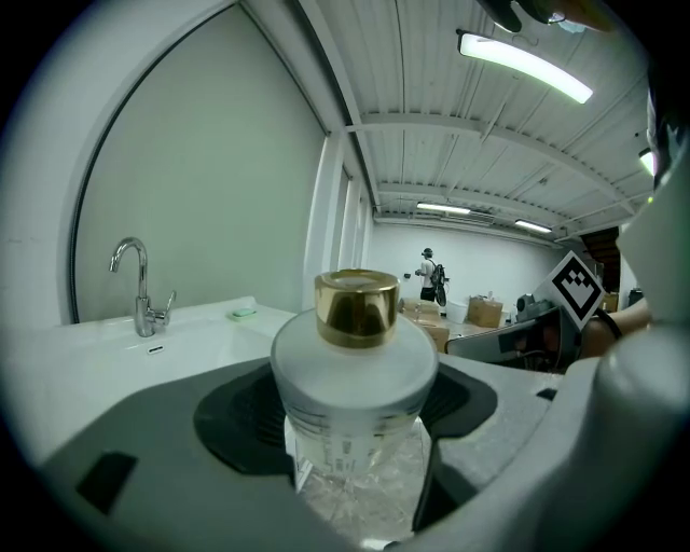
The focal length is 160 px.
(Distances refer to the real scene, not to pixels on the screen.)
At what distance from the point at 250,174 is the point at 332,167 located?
1.062 metres

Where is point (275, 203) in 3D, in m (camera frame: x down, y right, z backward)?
(-0.514, -0.505, -1.053)

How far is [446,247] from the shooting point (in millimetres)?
4191

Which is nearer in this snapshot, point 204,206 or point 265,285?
point 204,206

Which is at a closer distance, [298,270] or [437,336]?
[298,270]

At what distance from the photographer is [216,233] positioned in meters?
0.660

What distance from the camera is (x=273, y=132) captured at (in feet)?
2.788

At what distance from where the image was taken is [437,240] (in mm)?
4249

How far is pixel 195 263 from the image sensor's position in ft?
1.887

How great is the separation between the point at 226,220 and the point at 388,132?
7.707 feet

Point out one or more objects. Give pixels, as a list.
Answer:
- bottle [354,366]

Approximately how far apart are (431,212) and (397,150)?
7.879 ft

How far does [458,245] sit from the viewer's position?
410.7 cm

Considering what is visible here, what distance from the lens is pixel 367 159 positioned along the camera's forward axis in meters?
2.187

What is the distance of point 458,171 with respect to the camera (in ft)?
7.408

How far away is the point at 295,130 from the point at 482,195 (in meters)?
3.676

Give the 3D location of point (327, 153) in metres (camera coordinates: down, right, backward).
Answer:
(-1.374, -0.216, -1.584)

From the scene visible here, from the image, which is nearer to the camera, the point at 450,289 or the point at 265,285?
the point at 265,285
